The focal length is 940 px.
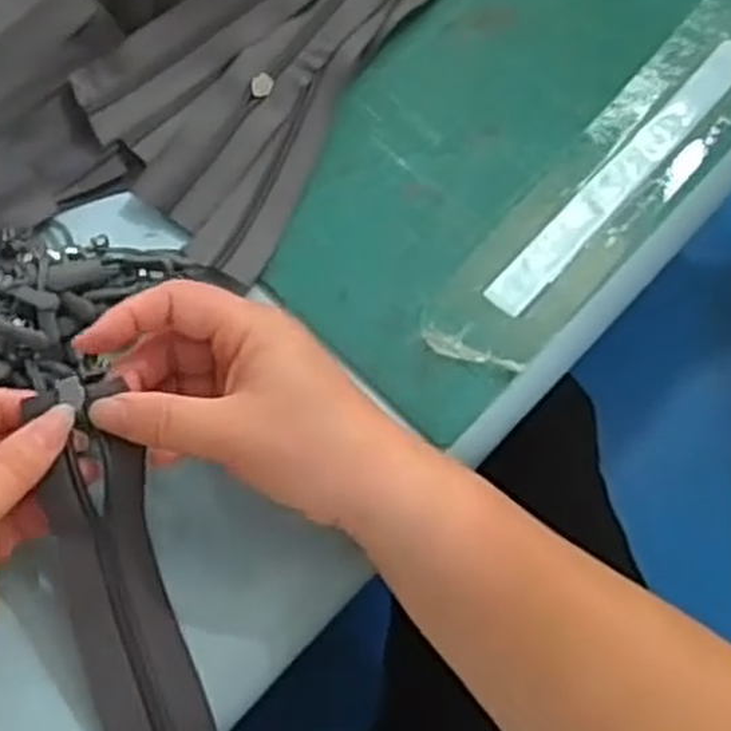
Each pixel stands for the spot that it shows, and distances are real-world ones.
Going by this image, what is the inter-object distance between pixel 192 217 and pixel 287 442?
15.7 cm

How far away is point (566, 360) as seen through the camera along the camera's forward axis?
458 millimetres

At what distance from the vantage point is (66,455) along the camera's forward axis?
0.368m

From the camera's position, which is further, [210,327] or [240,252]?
[240,252]

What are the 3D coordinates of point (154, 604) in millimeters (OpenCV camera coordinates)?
(-85, 93, 387)

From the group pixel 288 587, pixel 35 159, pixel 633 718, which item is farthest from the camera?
pixel 35 159

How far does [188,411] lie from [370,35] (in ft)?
0.798

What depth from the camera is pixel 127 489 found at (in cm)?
38.1

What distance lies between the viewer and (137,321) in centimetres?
37.2

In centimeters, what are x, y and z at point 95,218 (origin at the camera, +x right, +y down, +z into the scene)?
(-13.3, -7.2, 45.0)

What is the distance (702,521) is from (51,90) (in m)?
0.966

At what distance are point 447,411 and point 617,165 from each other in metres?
0.159

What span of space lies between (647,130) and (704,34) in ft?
0.263

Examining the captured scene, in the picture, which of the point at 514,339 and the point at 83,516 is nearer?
the point at 83,516

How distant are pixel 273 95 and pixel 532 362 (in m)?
0.186

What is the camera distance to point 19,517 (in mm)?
379

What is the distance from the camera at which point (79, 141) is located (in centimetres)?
44.8

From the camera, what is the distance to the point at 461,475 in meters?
0.367

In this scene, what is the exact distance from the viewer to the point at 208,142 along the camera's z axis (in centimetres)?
46.3

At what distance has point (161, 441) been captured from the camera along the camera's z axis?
14.16 inches

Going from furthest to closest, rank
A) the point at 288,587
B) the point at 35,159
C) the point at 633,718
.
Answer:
1. the point at 35,159
2. the point at 288,587
3. the point at 633,718

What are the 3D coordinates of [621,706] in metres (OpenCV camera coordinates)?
(0.088, 0.116, 0.358)

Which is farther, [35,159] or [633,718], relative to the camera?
[35,159]
